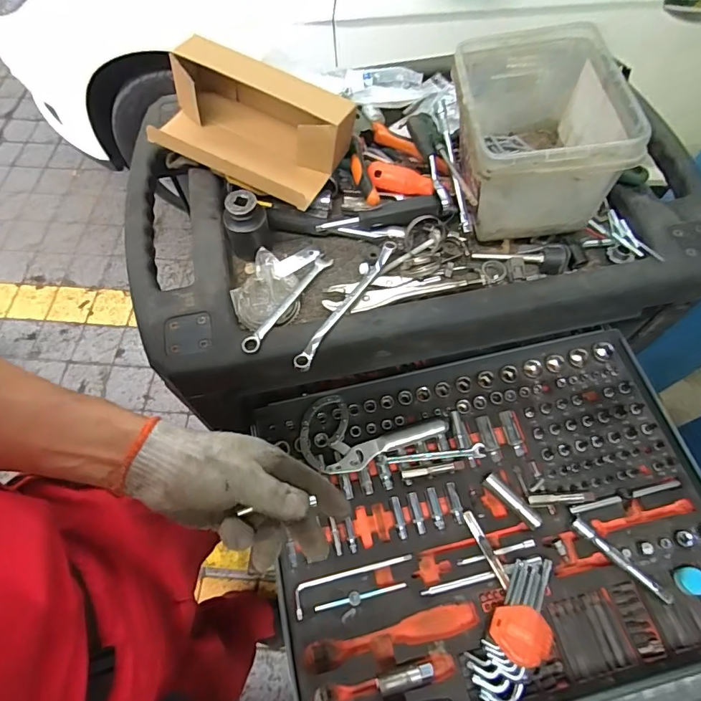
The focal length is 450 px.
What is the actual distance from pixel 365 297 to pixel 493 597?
370mm

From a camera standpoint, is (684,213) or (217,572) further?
(217,572)

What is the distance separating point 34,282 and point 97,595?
1602mm

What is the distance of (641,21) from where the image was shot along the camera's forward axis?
0.89m

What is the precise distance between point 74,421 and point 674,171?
0.70 m

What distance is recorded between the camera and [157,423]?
36.3cm

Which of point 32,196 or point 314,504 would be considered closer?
point 314,504

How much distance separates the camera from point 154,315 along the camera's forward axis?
0.49 meters

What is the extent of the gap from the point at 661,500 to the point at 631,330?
0.720 feet

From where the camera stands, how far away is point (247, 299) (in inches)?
20.27

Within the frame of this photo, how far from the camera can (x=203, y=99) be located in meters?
0.57

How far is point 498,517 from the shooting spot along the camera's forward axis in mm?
553

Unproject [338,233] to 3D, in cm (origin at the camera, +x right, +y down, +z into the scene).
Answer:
(-1.4, -14.3, 54.7)

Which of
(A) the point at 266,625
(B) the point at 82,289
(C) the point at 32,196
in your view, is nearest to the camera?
(A) the point at 266,625

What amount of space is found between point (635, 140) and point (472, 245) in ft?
0.61

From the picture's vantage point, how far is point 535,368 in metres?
0.62

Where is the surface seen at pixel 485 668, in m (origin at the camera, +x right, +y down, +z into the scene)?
(0.144, 0.339, 0.479)

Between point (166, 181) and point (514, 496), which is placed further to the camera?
point (166, 181)

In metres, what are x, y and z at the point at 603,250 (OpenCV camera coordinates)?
(0.297, -0.118, 0.528)

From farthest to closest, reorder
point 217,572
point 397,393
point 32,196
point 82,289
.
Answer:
point 32,196 > point 82,289 > point 217,572 > point 397,393

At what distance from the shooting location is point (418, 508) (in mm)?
559

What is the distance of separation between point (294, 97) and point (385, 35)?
72.9 cm

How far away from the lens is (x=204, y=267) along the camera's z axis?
52.8cm
